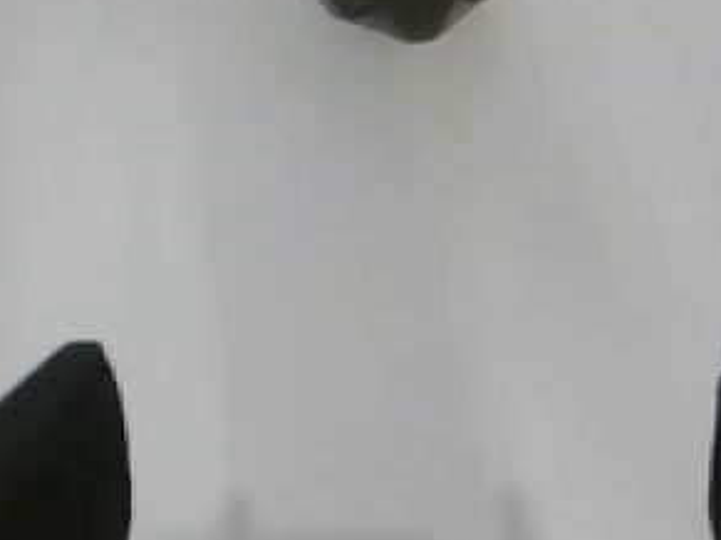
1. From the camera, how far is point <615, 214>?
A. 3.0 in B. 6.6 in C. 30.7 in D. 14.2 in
D
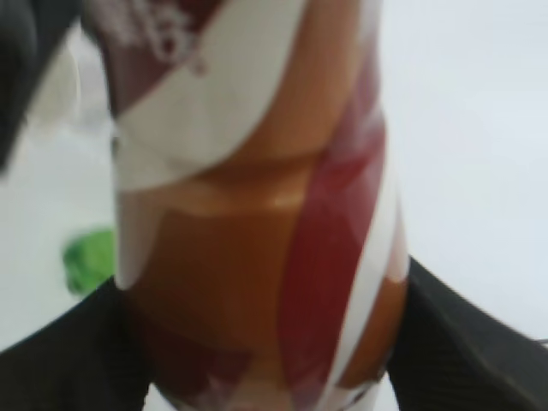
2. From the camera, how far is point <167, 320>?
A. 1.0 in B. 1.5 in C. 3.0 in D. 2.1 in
C
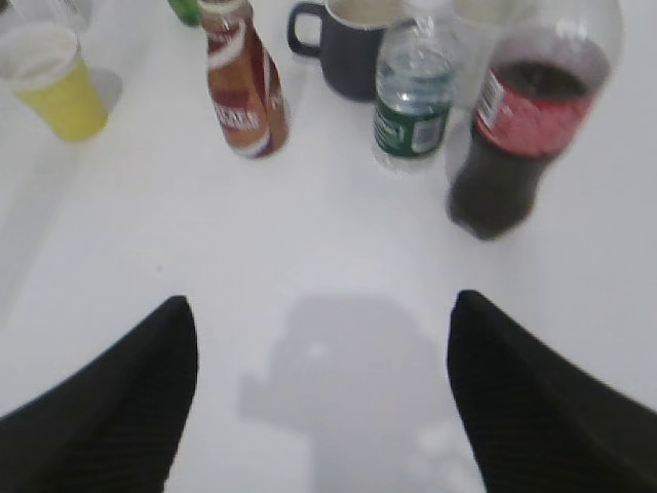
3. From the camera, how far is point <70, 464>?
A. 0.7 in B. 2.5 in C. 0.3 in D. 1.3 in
B
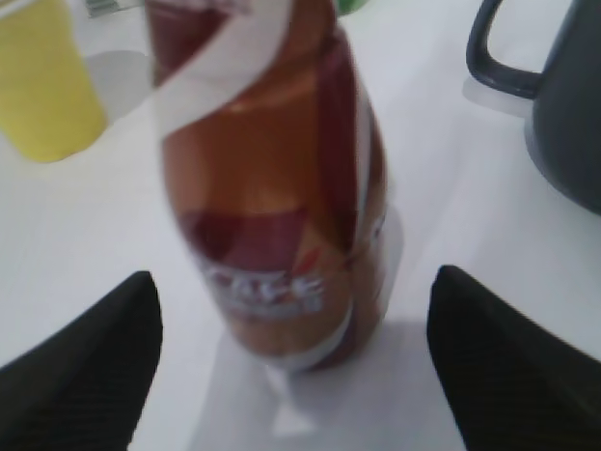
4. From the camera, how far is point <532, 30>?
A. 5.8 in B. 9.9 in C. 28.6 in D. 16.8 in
B
